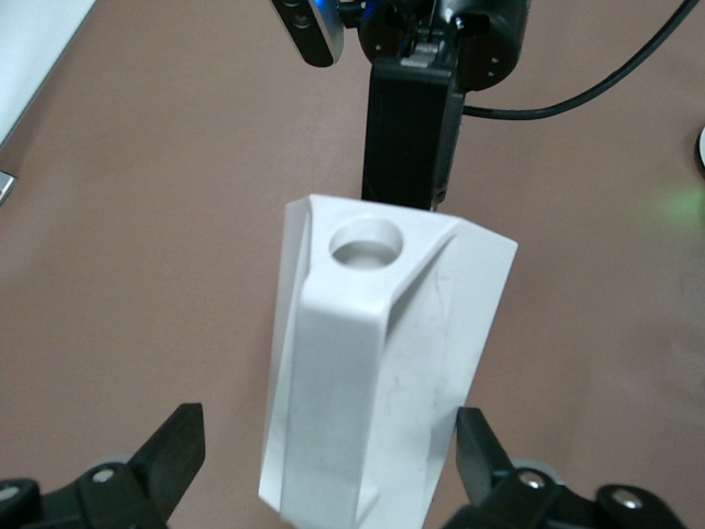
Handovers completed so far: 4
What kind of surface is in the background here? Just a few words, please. A plain brown surface
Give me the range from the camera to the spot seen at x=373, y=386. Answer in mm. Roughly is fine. 117 mm
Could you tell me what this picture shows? A white, angular block with a round hollow in it sits between two black gripper fingers, with another black robotic device touching or close to its far end, above a brown surface.
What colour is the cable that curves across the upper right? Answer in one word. Black
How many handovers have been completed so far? 4 handovers have been completed so far.
